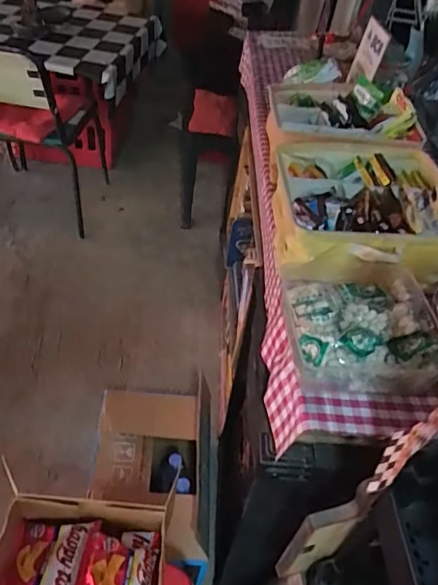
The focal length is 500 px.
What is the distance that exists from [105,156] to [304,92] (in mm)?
1371

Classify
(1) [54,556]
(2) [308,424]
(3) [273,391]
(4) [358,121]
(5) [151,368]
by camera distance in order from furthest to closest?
(5) [151,368] → (4) [358,121] → (1) [54,556] → (3) [273,391] → (2) [308,424]

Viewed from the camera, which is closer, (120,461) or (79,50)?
(120,461)

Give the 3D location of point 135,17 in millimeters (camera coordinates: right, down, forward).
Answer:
(-393, -1283, 2298)

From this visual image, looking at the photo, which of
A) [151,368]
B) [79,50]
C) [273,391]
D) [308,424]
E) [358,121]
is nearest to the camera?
[308,424]

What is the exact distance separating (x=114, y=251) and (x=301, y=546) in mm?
1485

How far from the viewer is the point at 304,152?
36.77 inches

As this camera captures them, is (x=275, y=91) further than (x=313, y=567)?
Yes

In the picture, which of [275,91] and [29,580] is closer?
[29,580]

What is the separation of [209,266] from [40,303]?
731mm

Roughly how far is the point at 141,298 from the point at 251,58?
35.15 inches

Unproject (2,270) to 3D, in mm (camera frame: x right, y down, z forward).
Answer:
(-790, -79, 1789)

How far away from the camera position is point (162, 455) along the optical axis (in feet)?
4.479

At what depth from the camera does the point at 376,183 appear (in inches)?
34.22

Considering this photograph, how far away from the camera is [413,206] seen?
80.6 centimetres

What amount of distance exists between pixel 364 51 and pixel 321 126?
333mm

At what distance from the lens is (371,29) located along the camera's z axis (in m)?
1.195

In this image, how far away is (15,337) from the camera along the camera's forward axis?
5.476 feet

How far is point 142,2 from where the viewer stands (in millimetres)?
2321

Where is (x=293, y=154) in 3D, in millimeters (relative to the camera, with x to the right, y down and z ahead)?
(138, -257, 931)

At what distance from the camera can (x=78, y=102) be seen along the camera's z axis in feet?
6.105

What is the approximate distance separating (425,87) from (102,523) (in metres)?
1.224

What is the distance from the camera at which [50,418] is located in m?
1.516
